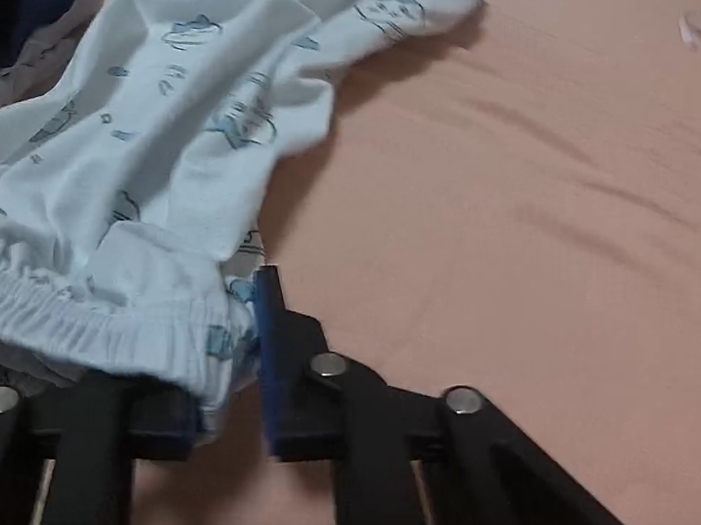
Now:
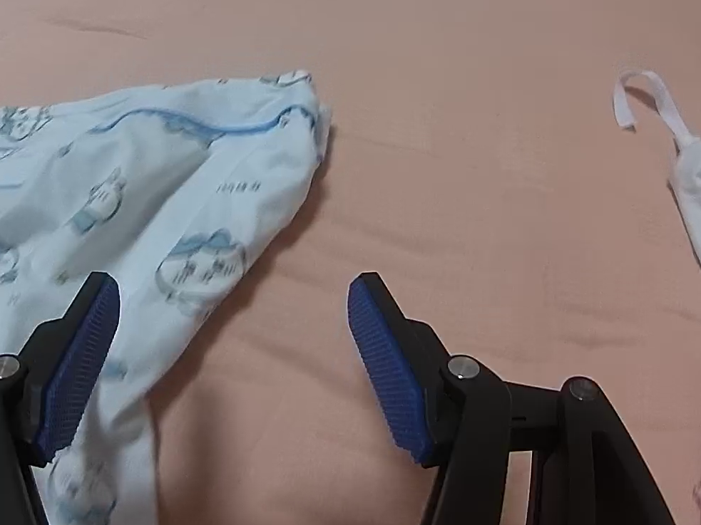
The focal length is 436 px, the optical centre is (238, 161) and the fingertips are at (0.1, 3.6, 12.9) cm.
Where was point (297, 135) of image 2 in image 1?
out of view
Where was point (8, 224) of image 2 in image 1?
[218, 2]
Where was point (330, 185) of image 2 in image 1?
[486, 26]
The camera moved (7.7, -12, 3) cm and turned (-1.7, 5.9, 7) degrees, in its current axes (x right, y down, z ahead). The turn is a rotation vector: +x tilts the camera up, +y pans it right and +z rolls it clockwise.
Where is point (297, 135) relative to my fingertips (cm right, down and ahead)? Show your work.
In image 1: out of view, so can't triangulate
Depth: about 19.6 cm
Right of the camera = (x - centre x) * depth / focal length = (297 - 238) * 19.6 / 436 = 2.7 cm
Down from the camera = (y - centre y) * depth / focal length = (135 - 161) * 19.6 / 436 = -1.2 cm
Offset = (right, down, depth) - fingertips = (2.7, -1.2, 19.6) - (0.1, 3.6, 12.9) = (2.6, -4.8, 6.7) cm
Would closing now pinch that exact spot? no
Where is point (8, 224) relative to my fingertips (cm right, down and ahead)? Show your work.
In image 1: (218, 2)
Lens distortion: significant, but it mostly cancels in the depth
Corrected for the turn = (218, 2) rotated by (1.7, -5.9, -7) degrees = (152, -8)
Parallax in y = -8 - 224 = -232 px
Pixels from centre = -8 - 161 = -169 px
Depth = (focal length * move down - pixels from centre * move ahead) / parallax = (436 * (-12) - (-169) * 3) / (-232) = (-5232 - (-507)) / (-232) = -4725 / (-232) = 20.4 cm
Right of the camera: about -12.1 cm
Down from the camera: about 3.3 cm
Offset = (right, down, depth) - fingertips = (-12.1, 3.3, 20.4) - (0.1, 3.6, 12.9) = (-12.2, -0.3, 7.5) cm
Would closing now pinch that exact spot? no
